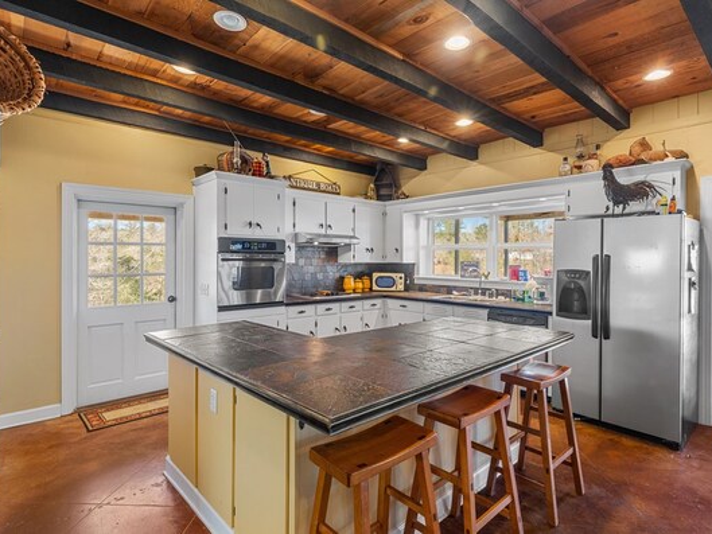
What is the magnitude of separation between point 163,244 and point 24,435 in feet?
6.33

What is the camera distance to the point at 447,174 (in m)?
5.18

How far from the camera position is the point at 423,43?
8.04ft

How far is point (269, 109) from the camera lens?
3.64 meters

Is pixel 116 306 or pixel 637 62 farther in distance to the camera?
pixel 116 306

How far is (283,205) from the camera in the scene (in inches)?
170

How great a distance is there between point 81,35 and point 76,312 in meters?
2.31

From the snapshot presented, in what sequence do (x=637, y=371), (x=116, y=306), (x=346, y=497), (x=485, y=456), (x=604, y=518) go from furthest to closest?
(x=116, y=306), (x=637, y=371), (x=485, y=456), (x=604, y=518), (x=346, y=497)

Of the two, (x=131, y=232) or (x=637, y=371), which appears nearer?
(x=637, y=371)

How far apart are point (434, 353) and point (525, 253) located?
307 cm

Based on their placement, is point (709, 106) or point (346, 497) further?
point (709, 106)

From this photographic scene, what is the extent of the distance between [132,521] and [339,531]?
1.23m

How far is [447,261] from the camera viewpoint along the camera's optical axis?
5412 mm

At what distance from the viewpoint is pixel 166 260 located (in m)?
4.13

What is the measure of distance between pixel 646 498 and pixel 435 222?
3.81 meters

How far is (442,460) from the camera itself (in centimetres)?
218

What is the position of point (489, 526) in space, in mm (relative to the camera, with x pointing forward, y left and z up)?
(2054, -686, -1336)

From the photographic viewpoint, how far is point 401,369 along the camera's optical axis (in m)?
1.71

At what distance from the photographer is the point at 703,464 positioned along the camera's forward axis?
269 cm

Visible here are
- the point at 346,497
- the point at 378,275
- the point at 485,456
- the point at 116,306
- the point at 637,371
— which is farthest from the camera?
the point at 378,275

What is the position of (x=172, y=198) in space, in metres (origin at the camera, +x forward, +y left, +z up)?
(3.99, 1.83, 0.69)

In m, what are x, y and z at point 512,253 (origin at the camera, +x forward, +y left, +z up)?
(4.70, -1.84, 0.16)

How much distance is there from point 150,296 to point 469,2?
146 inches
